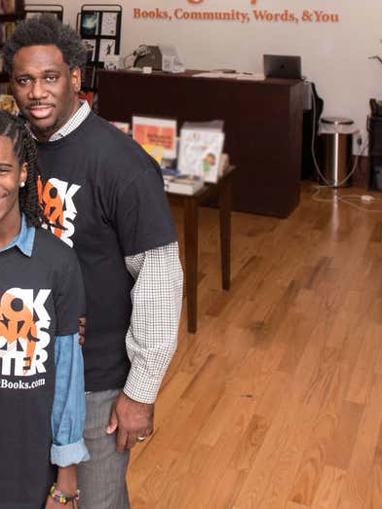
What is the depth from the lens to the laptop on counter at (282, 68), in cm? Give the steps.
Edge pixels: (262, 66), (301, 68)
Real size parallel to the image plane ≈ 34.8 cm
Size in pixels = √((301 - 262)² + (68 - 66)²) = 39 px
Focal length ≈ 790 px
Depth = focal length · real size / size in pixels = 790 · 34.8 / 39 = 704.9 cm
